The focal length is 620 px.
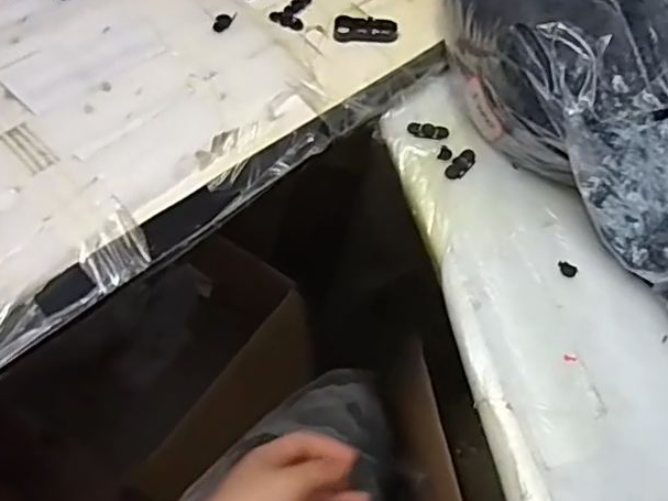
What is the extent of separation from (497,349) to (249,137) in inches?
8.52

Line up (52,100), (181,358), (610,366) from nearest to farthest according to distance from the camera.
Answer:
(610,366)
(52,100)
(181,358)

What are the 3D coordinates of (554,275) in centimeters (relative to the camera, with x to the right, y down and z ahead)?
(13.9, 1.6, 38.6)

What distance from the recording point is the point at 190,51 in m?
0.468

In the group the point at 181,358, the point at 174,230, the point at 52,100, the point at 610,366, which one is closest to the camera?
the point at 610,366

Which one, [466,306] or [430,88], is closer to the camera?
[466,306]

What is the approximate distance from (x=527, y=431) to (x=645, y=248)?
0.431ft

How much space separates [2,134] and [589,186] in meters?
0.383

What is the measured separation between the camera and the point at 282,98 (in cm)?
44.8

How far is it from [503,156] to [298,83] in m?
0.161

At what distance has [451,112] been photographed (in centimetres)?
45.3

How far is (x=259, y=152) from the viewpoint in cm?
42.5

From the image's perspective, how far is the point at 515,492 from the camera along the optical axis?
0.327 m

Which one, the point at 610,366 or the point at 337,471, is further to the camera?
the point at 337,471

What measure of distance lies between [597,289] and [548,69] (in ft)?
0.457

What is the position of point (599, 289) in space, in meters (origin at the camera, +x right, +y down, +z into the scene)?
(0.166, 0.024, 0.381)

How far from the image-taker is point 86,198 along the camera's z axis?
15.67 inches

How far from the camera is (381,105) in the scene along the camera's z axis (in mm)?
454

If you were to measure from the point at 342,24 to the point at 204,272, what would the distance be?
74.4 centimetres

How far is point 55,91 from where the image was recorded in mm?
446

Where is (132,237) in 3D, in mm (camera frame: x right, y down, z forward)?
(-122, -9, 389)

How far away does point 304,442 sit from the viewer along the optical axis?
0.480m

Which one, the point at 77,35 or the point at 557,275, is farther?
the point at 77,35
